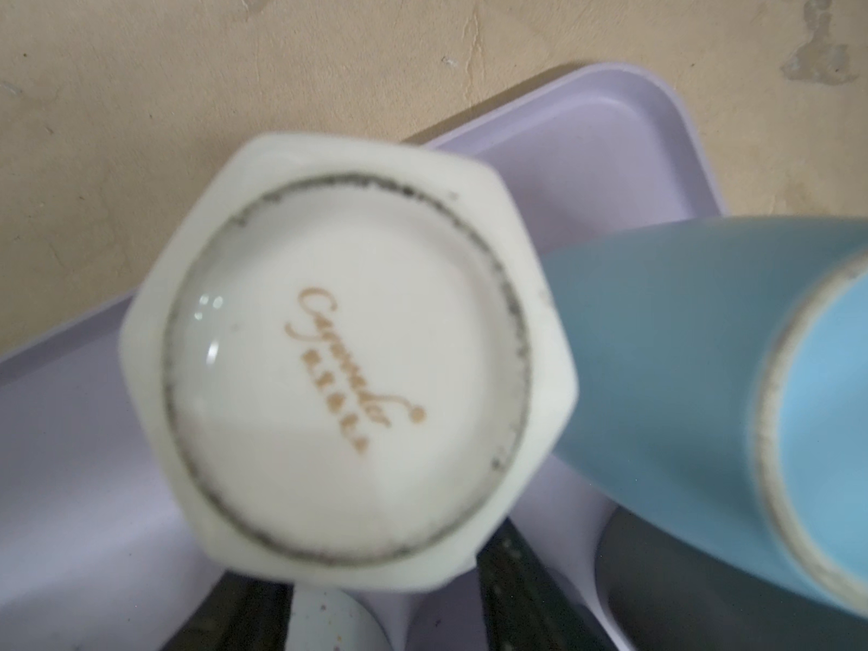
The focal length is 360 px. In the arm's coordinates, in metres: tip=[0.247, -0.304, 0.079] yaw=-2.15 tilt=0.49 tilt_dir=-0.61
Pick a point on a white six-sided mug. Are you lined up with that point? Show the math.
White six-sided mug: pixel (340, 361)
Spot straight below the gripper: (384, 444)
Gap right in the picture ≈ -0.007 m
Gap up in the picture ≈ 0.043 m
Picture right, in the arm's axes = (cos(yaw), sin(yaw)) = (cos(-2.15), sin(-2.15)) = (-0.547, -0.837)
Picture up, in the arm's axes = (-sin(yaw), cos(yaw)) = (0.837, -0.547)
Move = gap right · picture right + gap up · picture up = -0.007 · (-0.547, -0.837) + 0.043 · (0.837, -0.547) = (0.040, -0.018) m
New position = tip + move = (0.247, -0.304) + (0.040, -0.018) = (0.287, -0.322) m
Length of the move = √(0.040² + (-0.018)²) = 0.044 m
Lined up (within 0.02 m)? 0.044 ≥ 0.02, so no
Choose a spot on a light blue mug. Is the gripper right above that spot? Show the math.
Light blue mug: pixel (734, 395)
Spot straight below the gripper: (384, 444)
Gap right in the picture ≈ 0.055 m
Gap up in the picture ≈ 0.037 m
Picture right, in the arm's axes = (cos(yaw), sin(yaw)) = (cos(-2.15), sin(-2.15)) = (-0.547, -0.837)
Picture up, in the arm's axes = (-sin(yaw), cos(yaw)) = (0.837, -0.547)
Move = gap right · picture right + gap up · picture up = 0.055 · (-0.547, -0.837) + 0.037 · (0.837, -0.547) = (0.001, -0.066) m
New position = tip + move = (0.247, -0.304) + (0.001, -0.066) = (0.248, -0.370) m
Length of the move = √(0.001² + (-0.066)²) = 0.066 m
Lined up (within 0.02 m)? 0.066 ≥ 0.02, so no
